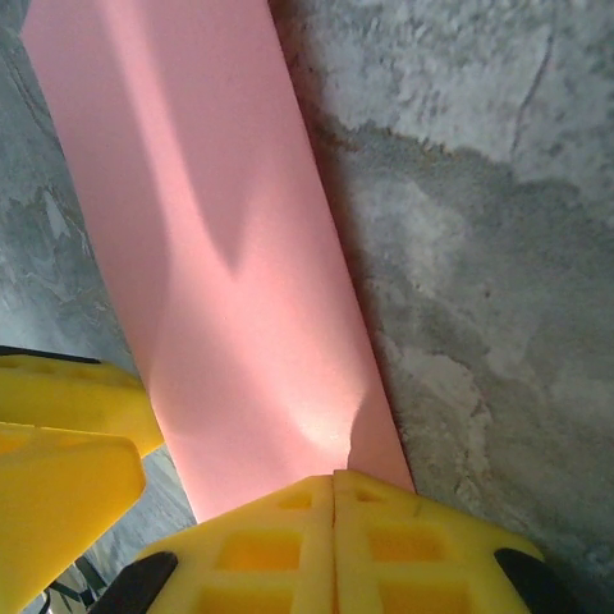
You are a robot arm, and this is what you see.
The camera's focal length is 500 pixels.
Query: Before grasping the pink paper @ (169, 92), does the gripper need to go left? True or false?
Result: true
